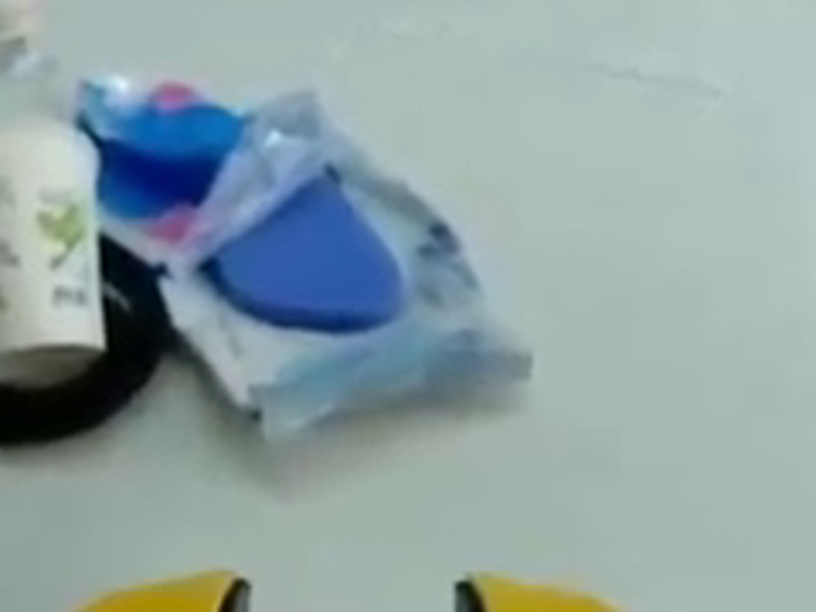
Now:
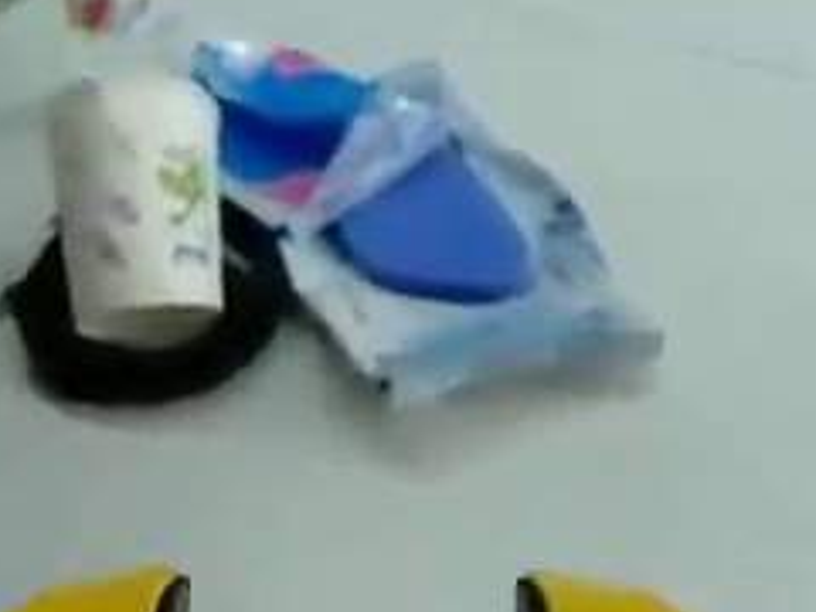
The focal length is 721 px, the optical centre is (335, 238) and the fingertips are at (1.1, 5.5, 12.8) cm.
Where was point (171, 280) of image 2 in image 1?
[50, 322]
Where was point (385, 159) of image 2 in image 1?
[258, 194]
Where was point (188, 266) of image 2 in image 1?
[67, 308]
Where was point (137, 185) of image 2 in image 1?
[16, 229]
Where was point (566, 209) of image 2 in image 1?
[440, 233]
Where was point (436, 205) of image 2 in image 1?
[312, 236]
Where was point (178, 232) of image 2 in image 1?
[56, 275]
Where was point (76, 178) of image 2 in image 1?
out of view
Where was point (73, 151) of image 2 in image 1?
out of view
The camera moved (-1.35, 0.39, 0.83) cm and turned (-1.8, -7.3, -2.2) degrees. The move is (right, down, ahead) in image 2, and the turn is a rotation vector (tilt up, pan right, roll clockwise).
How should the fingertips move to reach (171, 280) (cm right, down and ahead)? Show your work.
Same point in image 1: (50, 322)
Lens distortion: too large to triangulate
Estimated depth: about 22.9 cm
Right of the camera = (x - centre x) * depth / focal length = (171 - 335) * 22.9 / 721 = -5.2 cm
Down from the camera = (y - centre y) * depth / focal length = (280 - 238) * 22.9 / 721 = 1.3 cm
From the fingertips = (right, down, depth) - fingertips = (-5.2, 1.3, 22.9) - (1.1, 5.5, 12.8) = (-6.3, -4.2, 10.1) cm
Is that point where the fingertips would close? no
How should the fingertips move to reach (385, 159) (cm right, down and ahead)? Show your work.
Same point in image 1: (258, 194)
Lens distortion: small
With the camera's turn undone = (258, 194) rotated by (1.8, 7.3, 2.2) degrees = (352, 170)
Disparity in x = 352 - 385 = -33 px
Pixels from centre = 352 - 335 = 17 px
Depth = (focal length * move right - pixels from centre * move ahead) / disparity = (721 * (-1.35) - 17 * 0.83) / (-33) = (-973.35 - 14.11) / (-33) = -987.46 / (-33) = 29.9 cm
Right of the camera = (x - centre x) * depth / focal length = (385 - 335) * 29.9 / 721 = 2.1 cm
Down from the camera = (y - centre y) * depth / focal length = (159 - 238) * 29.9 / 721 = -3.3 cm
From the fingertips = (right, down, depth) - fingertips = (2.1, -3.3, 29.9) - (1.1, 5.5, 12.8) = (1.0, -8.8, 17.1) cm
Is that point where the fingertips would close? no
